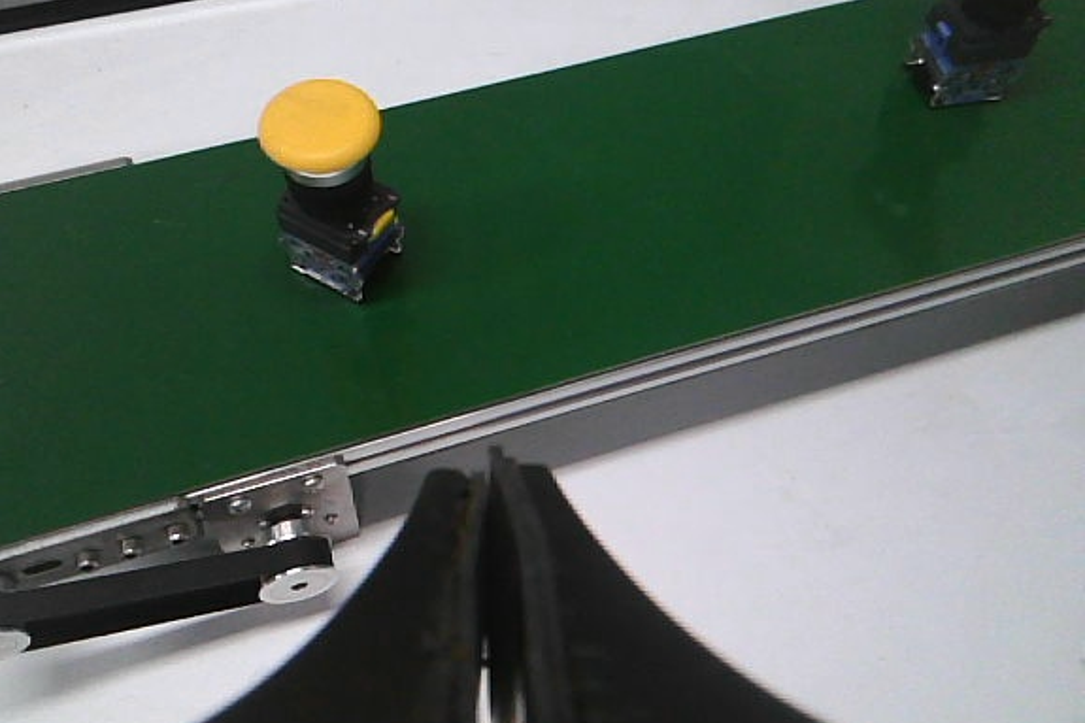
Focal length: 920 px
(1) Would the yellow button seen at (319, 127) go between two walls 9 cm apart? True or false?
Solution: true
(2) How much distance separates the camera from the yellow button seen at (319, 127)?
Solution: 28.5 cm
